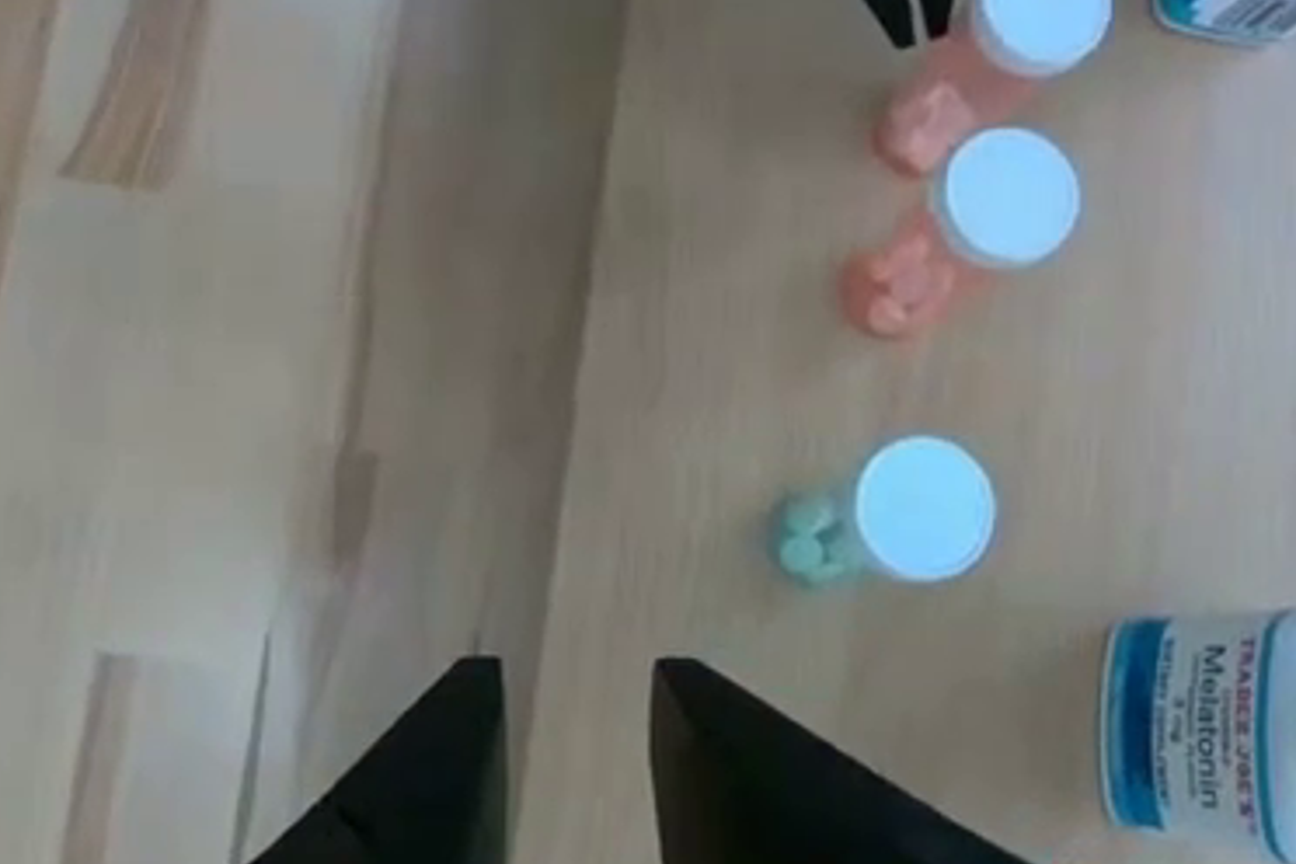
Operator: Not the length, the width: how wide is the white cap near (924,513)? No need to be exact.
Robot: I'd estimate 1 inch.
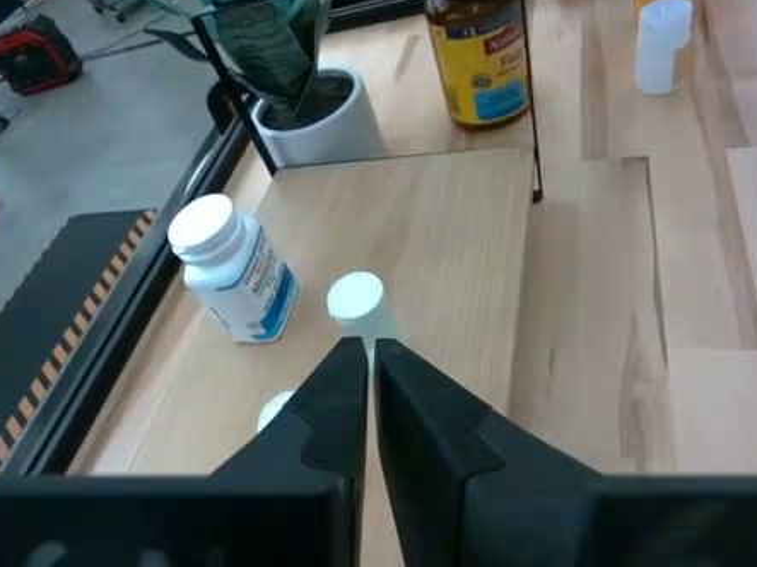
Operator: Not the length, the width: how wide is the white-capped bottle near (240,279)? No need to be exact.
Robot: I'd estimate 2 inches.
